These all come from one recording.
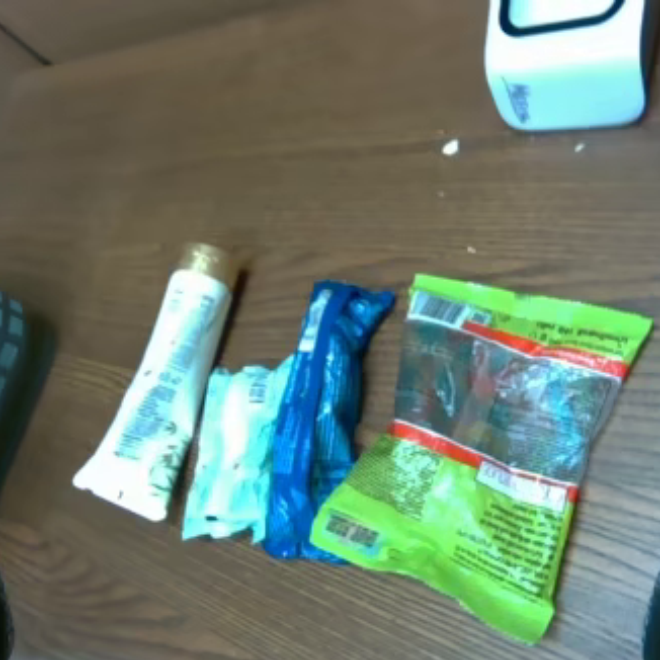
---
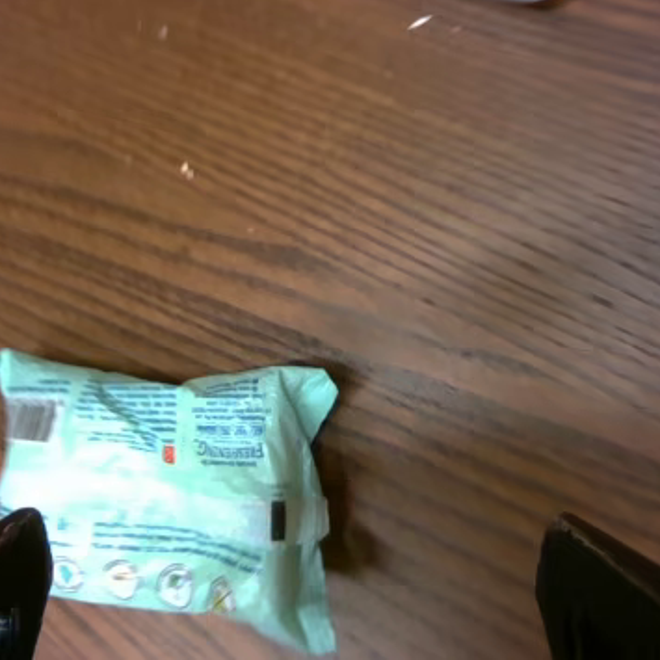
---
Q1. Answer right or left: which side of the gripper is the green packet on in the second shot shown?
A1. left

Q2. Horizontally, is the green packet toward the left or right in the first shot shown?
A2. right

